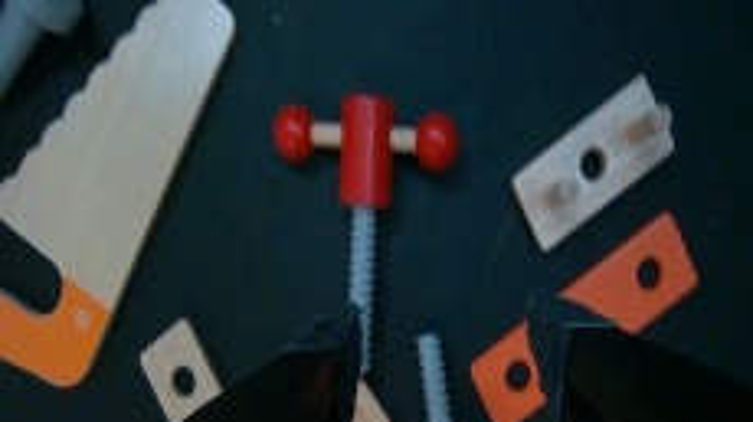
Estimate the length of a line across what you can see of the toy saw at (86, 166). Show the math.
Actual span ≈ 6.5 cm
Edges: (36, 145), (162, 199)
Span in the image = √((162 − 36)² + (199 − 145)²) = 137 px
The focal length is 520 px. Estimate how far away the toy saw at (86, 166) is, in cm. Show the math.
Depth = focal length × actual span / span in the image = 520 × 6.5 / 137 = 24.7 cm
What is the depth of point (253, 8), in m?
0.248
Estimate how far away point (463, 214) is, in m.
0.246
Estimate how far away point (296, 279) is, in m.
0.250
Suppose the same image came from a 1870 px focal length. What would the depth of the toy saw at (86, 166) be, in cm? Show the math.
Depth = focal length × actual span / span in the image = 1870 × 6.5 / 137 = 88.7 cm
